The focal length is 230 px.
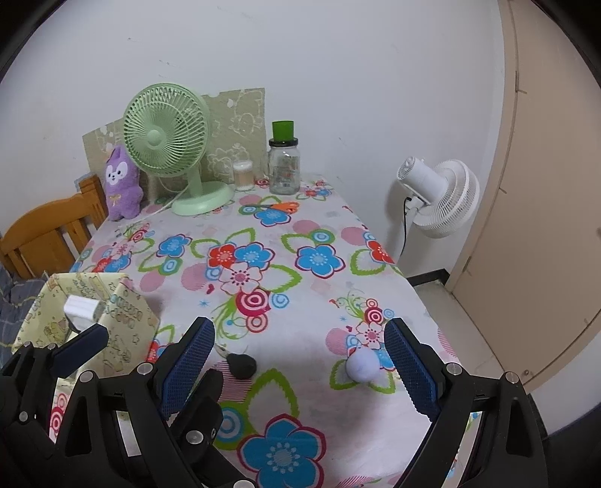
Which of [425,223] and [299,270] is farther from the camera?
[425,223]

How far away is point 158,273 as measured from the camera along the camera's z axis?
0.355m

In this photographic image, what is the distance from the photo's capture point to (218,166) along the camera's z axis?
621mm

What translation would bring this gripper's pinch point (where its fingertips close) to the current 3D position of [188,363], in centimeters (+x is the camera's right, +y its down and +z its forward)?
(-4.7, 0.7, -4.8)

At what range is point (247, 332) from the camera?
0.903 feet

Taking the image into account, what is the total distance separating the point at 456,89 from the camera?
548mm

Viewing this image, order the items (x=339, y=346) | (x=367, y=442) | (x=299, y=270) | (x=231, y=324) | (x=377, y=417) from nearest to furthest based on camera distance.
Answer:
(x=367, y=442) → (x=377, y=417) → (x=339, y=346) → (x=231, y=324) → (x=299, y=270)

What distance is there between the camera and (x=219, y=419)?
0.261 feet

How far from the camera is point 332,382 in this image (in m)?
0.224

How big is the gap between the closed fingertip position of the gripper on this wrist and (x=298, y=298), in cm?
19.1

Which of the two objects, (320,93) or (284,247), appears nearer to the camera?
(284,247)

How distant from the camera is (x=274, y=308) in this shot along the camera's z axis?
30.5 cm

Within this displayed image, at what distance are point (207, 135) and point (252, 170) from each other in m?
0.204

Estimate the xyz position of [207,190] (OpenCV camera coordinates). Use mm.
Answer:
(-243, -177, 563)

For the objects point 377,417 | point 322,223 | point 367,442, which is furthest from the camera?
point 322,223

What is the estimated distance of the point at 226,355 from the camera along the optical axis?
24.7cm

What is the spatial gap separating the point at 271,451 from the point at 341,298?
21.7cm

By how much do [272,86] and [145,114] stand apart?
35.1 centimetres

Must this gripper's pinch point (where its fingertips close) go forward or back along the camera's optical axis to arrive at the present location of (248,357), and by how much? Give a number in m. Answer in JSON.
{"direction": "forward", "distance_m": 0.113}

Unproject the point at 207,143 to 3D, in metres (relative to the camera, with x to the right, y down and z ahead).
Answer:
(-0.185, -0.231, 0.402)

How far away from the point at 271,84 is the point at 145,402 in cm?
68.7

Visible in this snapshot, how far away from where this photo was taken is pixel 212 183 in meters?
0.602

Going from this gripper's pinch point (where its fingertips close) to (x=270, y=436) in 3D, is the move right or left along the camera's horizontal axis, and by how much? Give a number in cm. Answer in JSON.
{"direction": "left", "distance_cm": 2.9}

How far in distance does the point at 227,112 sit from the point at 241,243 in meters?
0.400

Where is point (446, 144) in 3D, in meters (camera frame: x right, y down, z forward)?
(0.592, -0.451, 0.705)

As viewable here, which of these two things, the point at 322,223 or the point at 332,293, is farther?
the point at 322,223

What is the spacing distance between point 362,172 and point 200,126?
55.0cm
